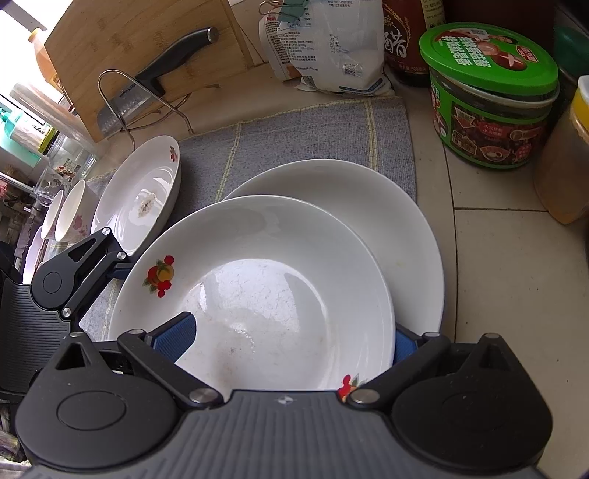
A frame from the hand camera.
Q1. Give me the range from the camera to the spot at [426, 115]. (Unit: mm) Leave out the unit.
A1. 191

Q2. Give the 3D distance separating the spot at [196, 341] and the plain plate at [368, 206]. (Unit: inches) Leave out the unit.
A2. 5.4

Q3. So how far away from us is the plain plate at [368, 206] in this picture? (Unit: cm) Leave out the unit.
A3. 16.2

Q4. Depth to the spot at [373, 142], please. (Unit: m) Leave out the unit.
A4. 0.204

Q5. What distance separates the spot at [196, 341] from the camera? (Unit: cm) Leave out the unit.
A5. 16.0

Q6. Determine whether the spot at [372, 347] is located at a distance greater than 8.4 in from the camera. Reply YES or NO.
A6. NO

